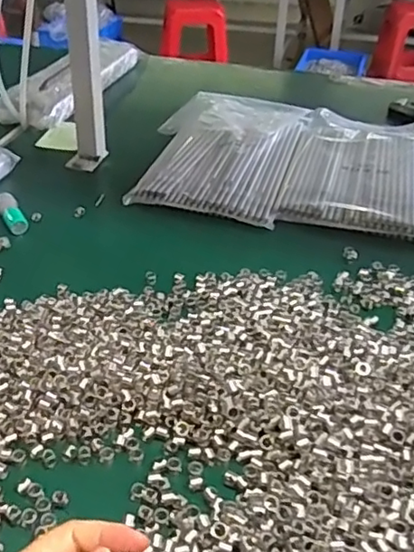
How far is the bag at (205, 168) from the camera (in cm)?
85.5
